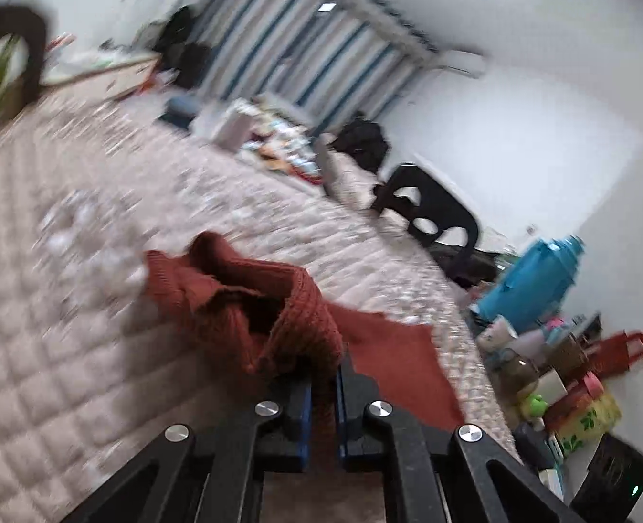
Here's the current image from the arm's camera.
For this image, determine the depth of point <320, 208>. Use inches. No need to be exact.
about 21 in
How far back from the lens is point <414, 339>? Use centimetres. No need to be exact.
about 35 cm
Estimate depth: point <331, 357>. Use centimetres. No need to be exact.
about 10 cm
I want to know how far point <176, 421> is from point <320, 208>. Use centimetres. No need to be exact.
about 45 cm
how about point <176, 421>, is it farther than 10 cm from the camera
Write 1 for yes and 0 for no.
1
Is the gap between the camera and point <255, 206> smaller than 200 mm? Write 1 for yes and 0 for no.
0
